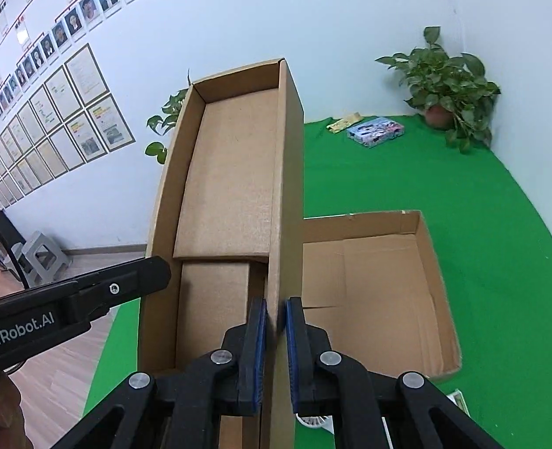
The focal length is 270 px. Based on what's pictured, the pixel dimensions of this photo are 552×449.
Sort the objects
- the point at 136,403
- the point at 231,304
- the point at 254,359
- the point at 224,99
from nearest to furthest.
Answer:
the point at 136,403, the point at 254,359, the point at 231,304, the point at 224,99

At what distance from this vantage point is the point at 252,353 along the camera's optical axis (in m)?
0.076

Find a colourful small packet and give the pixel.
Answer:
(375, 131)

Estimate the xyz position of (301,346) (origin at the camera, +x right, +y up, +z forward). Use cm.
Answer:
(0.8, -3.9, 7.9)

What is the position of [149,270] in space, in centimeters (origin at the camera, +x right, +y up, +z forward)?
(-7.2, -2.6, 13.9)

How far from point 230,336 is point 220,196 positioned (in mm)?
106

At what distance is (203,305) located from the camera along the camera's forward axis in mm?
154

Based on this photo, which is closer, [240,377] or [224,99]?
[240,377]

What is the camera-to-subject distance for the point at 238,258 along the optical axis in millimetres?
157

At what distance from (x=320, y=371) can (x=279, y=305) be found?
0.152 feet

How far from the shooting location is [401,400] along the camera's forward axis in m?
0.054

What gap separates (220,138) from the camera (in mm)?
198

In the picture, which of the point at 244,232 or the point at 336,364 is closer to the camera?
the point at 336,364

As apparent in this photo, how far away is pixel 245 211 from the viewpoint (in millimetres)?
165

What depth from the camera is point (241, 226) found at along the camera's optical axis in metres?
0.160

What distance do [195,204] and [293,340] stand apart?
0.122 meters

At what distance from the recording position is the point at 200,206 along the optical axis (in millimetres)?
175

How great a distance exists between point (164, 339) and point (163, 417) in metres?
0.095
